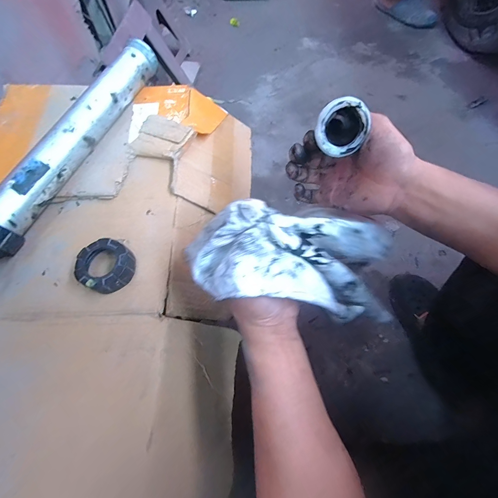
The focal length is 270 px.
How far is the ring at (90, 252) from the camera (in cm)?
33.9
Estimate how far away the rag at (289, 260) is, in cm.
30.3
